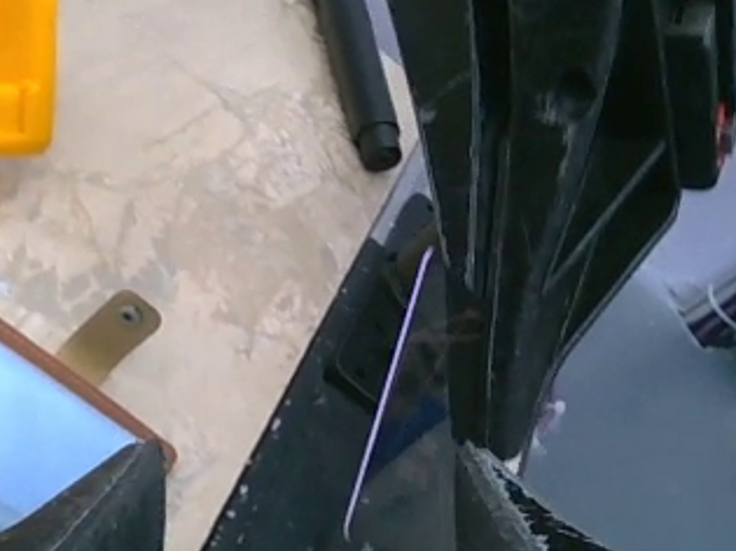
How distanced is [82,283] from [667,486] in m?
0.399

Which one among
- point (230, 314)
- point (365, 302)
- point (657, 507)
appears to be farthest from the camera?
point (657, 507)

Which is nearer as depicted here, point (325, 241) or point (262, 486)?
point (262, 486)

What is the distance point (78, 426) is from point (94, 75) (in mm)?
222

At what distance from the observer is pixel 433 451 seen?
0.197m

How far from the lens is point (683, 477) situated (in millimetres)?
612

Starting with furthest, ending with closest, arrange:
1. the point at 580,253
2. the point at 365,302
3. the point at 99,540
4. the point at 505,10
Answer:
the point at 365,302
the point at 580,253
the point at 505,10
the point at 99,540

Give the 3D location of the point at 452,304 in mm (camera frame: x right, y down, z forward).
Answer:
(18, 6, 194)

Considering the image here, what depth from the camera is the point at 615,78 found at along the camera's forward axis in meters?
0.194

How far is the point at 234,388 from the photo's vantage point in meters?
0.406

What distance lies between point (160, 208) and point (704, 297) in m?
0.513

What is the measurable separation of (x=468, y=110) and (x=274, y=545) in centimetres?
23.6

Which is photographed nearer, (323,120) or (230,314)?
(230,314)

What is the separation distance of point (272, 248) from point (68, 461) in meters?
0.195

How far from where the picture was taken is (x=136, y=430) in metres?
0.350

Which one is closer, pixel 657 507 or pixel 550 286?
pixel 550 286

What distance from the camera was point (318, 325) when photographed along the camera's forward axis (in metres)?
0.474

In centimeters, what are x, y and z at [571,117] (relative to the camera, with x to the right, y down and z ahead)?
(3.8, -3.0, 17.4)

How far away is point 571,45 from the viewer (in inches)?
6.64

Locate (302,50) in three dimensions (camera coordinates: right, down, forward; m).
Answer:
(-0.046, -0.158, 0.647)

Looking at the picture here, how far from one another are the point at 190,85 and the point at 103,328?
221 mm

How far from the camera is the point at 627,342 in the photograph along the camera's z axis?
68.0 cm

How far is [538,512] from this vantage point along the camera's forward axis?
11.1cm
